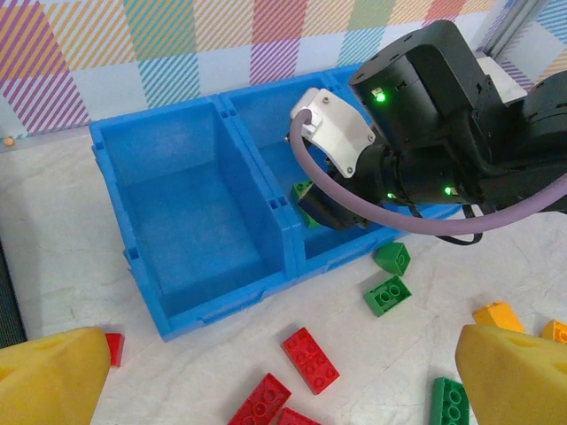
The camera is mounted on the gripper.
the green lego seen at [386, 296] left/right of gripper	Right
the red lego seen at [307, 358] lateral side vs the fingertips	Right
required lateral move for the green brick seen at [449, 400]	Right
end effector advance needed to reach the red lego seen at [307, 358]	202 mm
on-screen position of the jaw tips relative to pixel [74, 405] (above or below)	Above
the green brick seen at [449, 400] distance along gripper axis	177 mm
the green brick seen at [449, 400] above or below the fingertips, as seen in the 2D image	Below
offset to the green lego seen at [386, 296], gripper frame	Right by 133 mm, down by 206 mm and forward by 271 mm
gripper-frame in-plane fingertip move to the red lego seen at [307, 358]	Right by 32 mm and down by 234 mm
